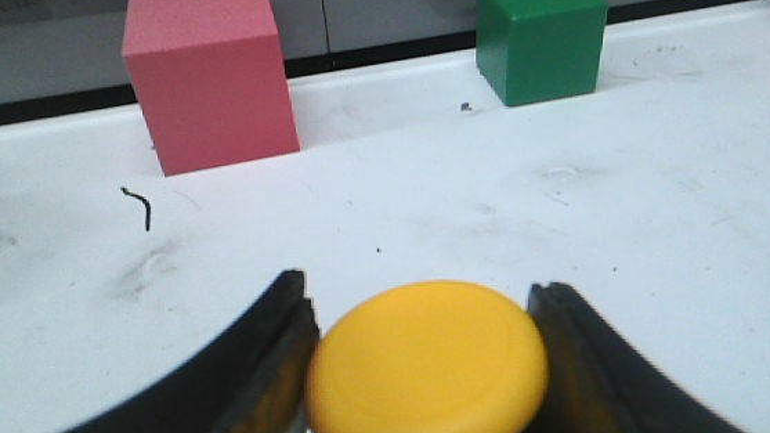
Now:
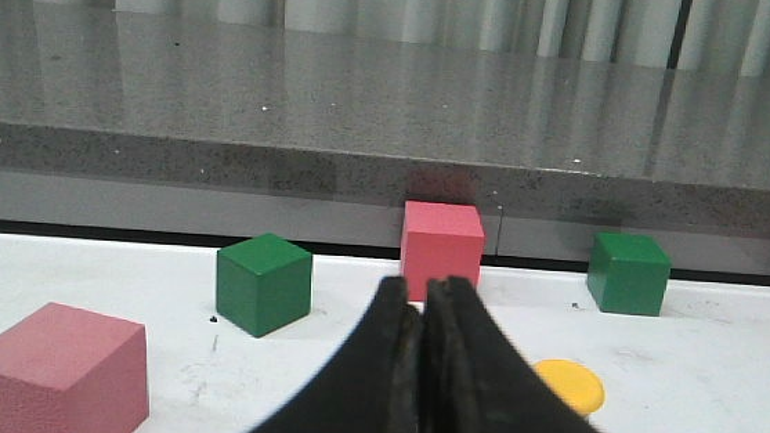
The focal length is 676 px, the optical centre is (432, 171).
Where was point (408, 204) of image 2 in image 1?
[133, 2]
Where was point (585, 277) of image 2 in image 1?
[474, 55]
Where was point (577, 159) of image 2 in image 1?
out of view
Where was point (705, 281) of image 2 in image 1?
[646, 18]
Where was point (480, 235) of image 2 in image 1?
[271, 31]
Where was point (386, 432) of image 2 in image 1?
on the gripper
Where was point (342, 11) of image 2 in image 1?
out of view
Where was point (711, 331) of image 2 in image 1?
[677, 96]
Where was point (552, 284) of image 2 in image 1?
[424, 80]
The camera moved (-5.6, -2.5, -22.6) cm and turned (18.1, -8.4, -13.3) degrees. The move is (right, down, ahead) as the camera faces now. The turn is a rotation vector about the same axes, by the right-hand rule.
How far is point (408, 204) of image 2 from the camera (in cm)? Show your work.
Same point in image 1: (133, 2)
Lens distortion: small
Corrected for the turn = (133, 2) rotated by (-18.1, 8.4, 13.3) degrees = (272, 173)
Parallax in x = 272 − 408 = -136 px
Pixels from centre = 272 − 432 = -160 px
Depth = (focal length × move right − pixels from centre × move ahead) ÷ parallax = (676 × (-5.6) − (-160) × (-22.6)) ÷ (-136) = (-3785.6 − 3616) ÷ (-136) = -7401.6 ÷ (-136) = 54.4 cm
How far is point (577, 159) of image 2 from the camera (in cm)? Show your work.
Same point in image 1: out of view, so can't triangulate
Depth by eye ≈ 60.8 cm
